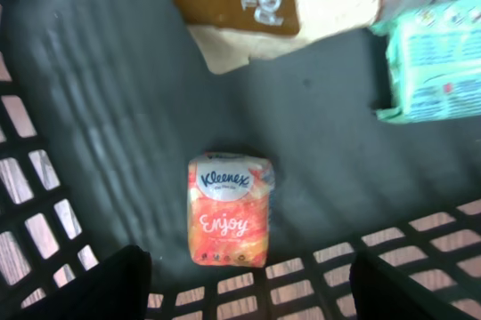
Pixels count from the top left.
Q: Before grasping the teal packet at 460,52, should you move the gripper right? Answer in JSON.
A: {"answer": true}
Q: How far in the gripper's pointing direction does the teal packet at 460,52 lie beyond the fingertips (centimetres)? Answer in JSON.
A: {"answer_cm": 12.2}
